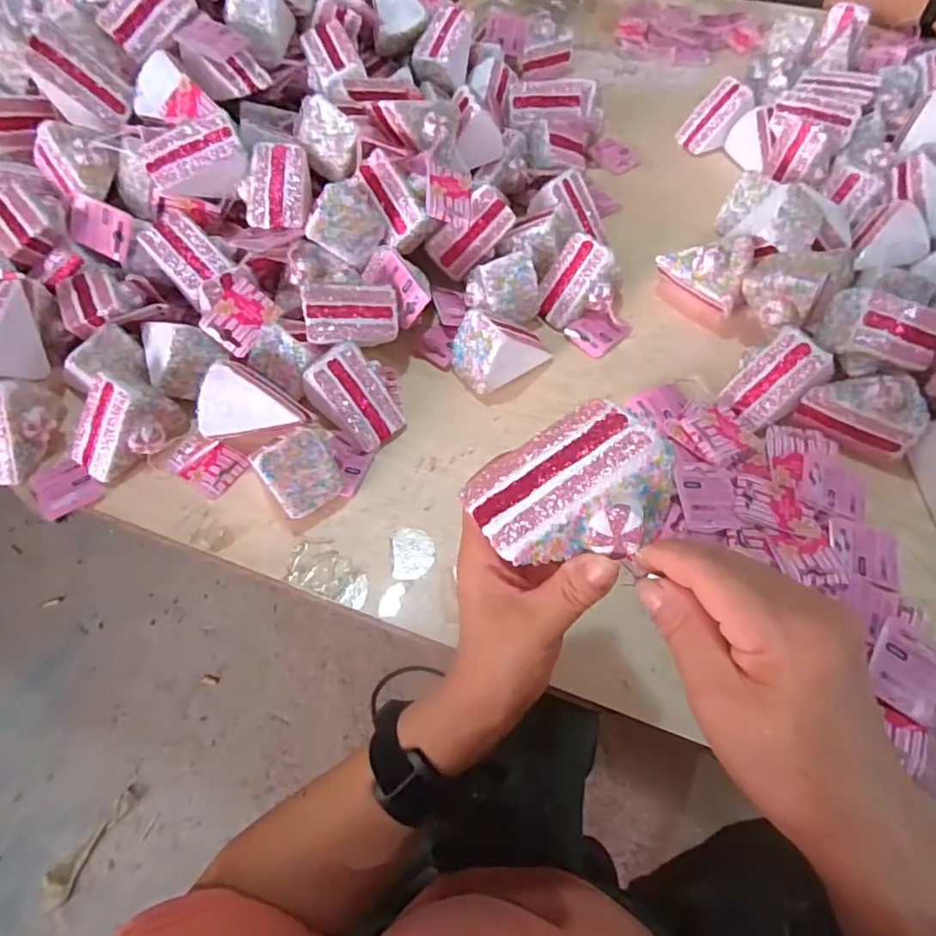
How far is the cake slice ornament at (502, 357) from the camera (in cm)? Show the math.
Endpoints: (465, 314), (550, 360)
Physical span ≈ 9.0 cm
Span in the image = √((550 - 465)² + (360 - 314)²) = 97 px
Focal length ≈ 570 px
Depth = focal length · physical span / span in the image = 570 · 9.0 / 97 = 52.9 cm
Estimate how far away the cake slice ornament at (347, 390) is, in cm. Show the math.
Endpoints: (319, 357), (387, 443)
Physical span ≈ 9.6 cm
Span in the image = √((387 - 319)² + (443 - 357)²) = 110 px
Depth = focal length · physical span / span in the image = 570 · 9.6 / 110 = 49.7 cm
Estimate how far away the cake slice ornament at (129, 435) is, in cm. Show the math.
Endpoints: (152, 387), (91, 477)
Physical span ≈ 9.4 cm
Span in the image = √((152 - 91)² + (477 - 387)²) = 109 px
Depth = focal length · physical span / span in the image = 570 · 9.4 / 109 = 49.2 cm
